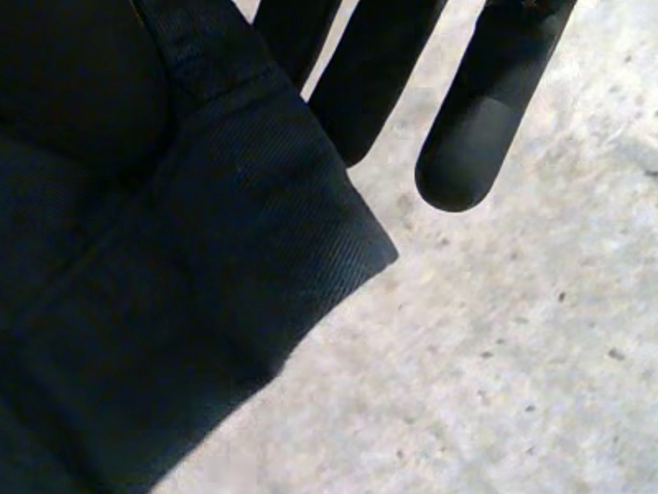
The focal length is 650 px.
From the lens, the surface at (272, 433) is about 58.0 cm away.
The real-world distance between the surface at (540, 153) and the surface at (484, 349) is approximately 17.0 cm.
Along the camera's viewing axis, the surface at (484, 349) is 55.6 cm out.
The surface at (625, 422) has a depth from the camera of 53.1 cm.
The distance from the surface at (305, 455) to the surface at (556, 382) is 21.4 cm.
